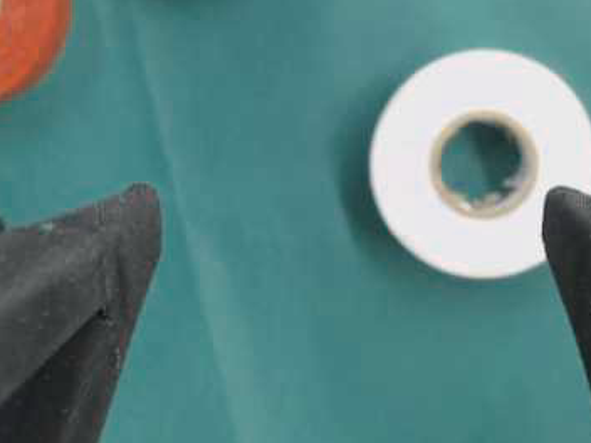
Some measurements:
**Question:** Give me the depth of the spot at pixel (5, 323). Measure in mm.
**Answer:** 108 millimetres

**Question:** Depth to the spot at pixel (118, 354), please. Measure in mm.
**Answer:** 148 millimetres

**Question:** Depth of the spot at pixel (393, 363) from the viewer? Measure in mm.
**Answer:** 384 millimetres

